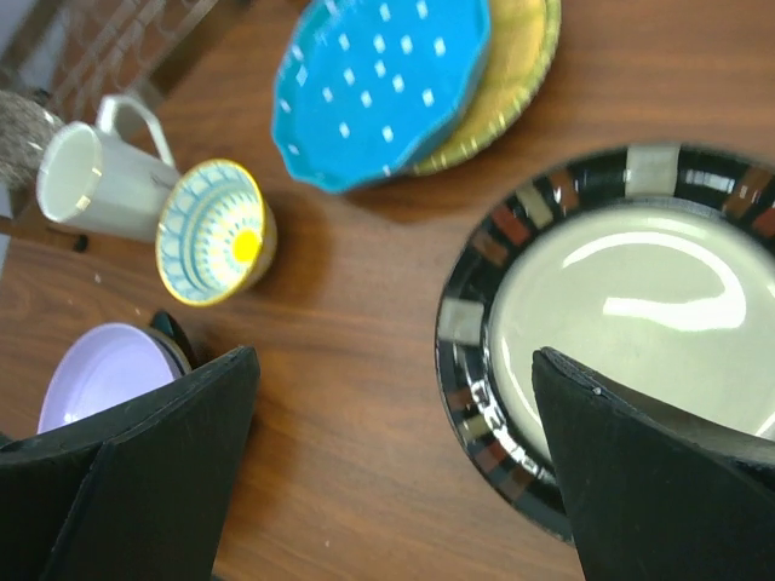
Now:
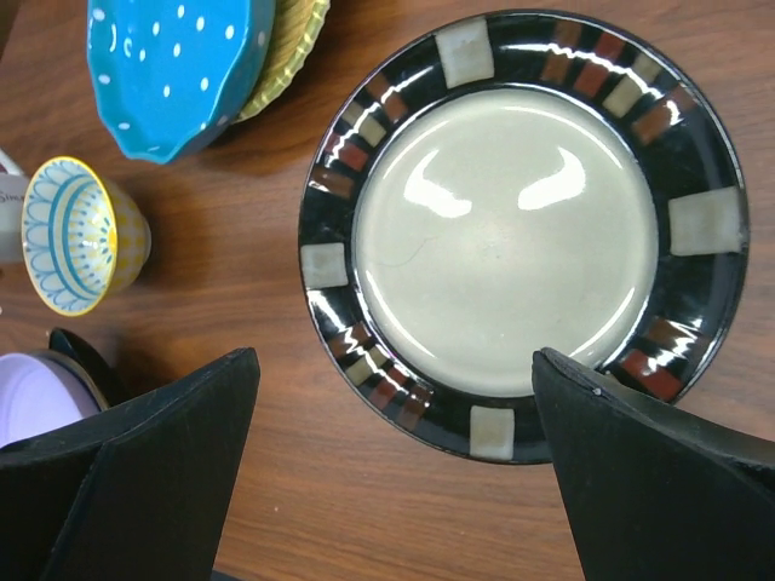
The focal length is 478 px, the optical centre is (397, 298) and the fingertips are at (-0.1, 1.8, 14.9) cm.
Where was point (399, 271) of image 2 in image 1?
[532, 345]
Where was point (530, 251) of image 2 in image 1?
[671, 360]
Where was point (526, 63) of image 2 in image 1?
[708, 192]
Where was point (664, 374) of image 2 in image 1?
out of view
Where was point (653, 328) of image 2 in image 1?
out of view
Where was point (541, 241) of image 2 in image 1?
[684, 354]
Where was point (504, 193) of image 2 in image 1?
[656, 301]
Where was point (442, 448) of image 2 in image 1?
[542, 525]
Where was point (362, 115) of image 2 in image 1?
[536, 198]
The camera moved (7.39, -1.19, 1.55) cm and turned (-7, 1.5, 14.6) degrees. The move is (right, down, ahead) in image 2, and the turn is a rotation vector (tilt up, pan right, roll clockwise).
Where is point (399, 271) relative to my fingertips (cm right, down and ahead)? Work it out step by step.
Match in image 1: (532, 345)
Lens distortion: small
Corrected for the turn = (532, 345) rotated by (7, -1.5, -14.6) degrees = (519, 253)
Disparity in x = 519 - 399 = 120 px
Pixels from centre = 519 - 397 = 122 px
Depth = (focal length * move right - pixels from centre * move ahead) / disparity = (478 * 7.39 - 122 * 1.55) / 120 = (3532.42 - 189.1) / 120 = 3343.32 / 120 = 27.9 cm
Right of the camera = (x - centre x) * depth / focal length = (399 - 397) * 27.9 / 478 = 0.1 cm
Down from the camera = (y - centre y) * depth / focal length = (271 - 298) * 27.9 / 478 = -1.6 cm
From the fingertips = (right, down, depth) - fingertips = (0.1, -1.6, 27.9) - (-0.1, 1.8, 14.9) = (0.2, -3.4, 13.0) cm
If I closed now, would that point be between the fingertips? no
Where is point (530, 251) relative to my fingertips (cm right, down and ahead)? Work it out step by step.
Match in image 1: (671, 360)
Lens distortion: small
Corrected for the turn = (671, 360) rotated by (7, -1.5, -14.6) degrees = (654, 233)
Disparity in x = 654 - 530 = 124 px
Pixels from centre = 654 - 397 = 257 px
Depth = (focal length * move right - pixels from centre * move ahead) / disparity = (478 * 7.39 - 257 * 1.55) / 124 = (3532.42 - 398.35) / 124 = 3134.07 / 124 = 25.3 cm
Right of the camera = (x - centre x) * depth / focal length = (530 - 397) * 25.3 / 478 = 7.0 cm
Down from the camera = (y - centre y) * depth / focal length = (251 - 298) * 25.3 / 478 = -2.5 cm
From the fingertips = (right, down, depth) - fingertips = (7.0, -2.5, 25.3) - (-0.1, 1.8, 14.9) = (7.1, -4.3, 10.4) cm
If I closed now, would that point be between the fingertips? no
